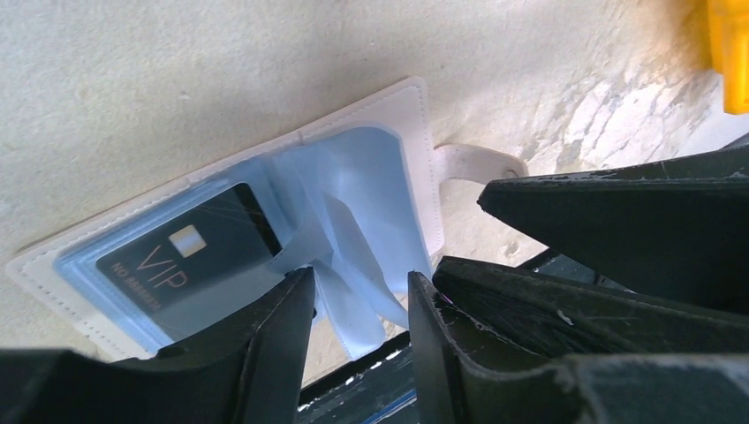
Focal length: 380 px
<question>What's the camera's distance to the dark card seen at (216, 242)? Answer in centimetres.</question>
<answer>14.1 cm.</answer>
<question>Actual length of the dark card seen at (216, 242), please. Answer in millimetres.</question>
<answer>55 mm.</answer>
